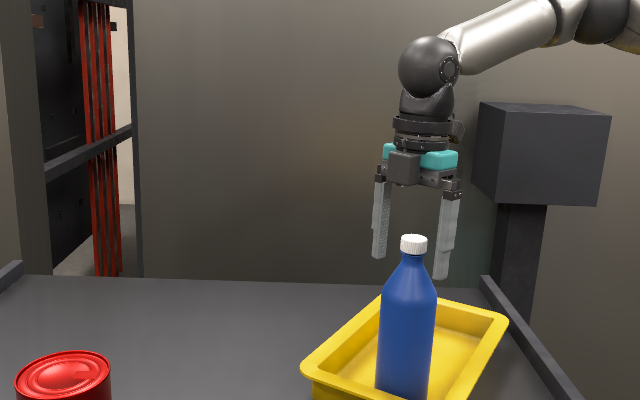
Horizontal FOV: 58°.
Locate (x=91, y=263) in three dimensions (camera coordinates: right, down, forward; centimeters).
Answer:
(-134.7, 37.4, 342.6)

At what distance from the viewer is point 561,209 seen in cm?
169.1

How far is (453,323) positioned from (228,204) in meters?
0.86

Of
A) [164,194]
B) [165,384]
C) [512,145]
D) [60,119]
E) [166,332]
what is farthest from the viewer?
[60,119]

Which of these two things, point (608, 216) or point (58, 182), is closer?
point (608, 216)

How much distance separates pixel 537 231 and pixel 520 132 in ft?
1.06

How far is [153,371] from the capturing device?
0.84m

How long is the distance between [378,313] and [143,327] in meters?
0.39

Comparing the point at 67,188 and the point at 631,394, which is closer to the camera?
the point at 631,394

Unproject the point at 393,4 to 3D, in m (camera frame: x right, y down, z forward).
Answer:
(0.194, -0.515, 1.531)

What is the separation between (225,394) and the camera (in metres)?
0.80

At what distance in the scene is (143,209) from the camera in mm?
1665

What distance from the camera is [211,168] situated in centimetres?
163.7

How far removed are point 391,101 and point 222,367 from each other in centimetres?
96.4

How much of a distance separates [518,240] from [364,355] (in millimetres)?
842

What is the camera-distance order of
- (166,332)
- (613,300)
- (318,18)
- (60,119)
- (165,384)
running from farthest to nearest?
1. (60,119)
2. (613,300)
3. (318,18)
4. (166,332)
5. (165,384)

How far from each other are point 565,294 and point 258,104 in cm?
107.8

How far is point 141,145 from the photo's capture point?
1.62 m

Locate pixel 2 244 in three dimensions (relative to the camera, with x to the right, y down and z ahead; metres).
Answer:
(-0.748, 0.105, 1.370)

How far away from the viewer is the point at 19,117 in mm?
1346

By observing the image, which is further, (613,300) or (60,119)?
(60,119)

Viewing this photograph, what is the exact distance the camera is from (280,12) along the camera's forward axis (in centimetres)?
153.0

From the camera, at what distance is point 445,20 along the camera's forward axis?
5.066ft
